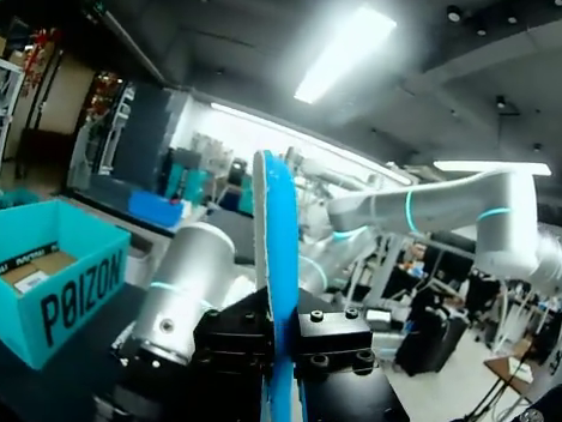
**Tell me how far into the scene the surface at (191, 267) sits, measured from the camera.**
30.4 centimetres.

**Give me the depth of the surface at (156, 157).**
155.8 centimetres.

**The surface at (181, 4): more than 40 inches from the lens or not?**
Yep.

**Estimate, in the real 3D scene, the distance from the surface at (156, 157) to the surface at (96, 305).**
133.9 centimetres.

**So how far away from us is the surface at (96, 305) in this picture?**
43.0 centimetres.

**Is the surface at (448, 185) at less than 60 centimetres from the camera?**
Yep.

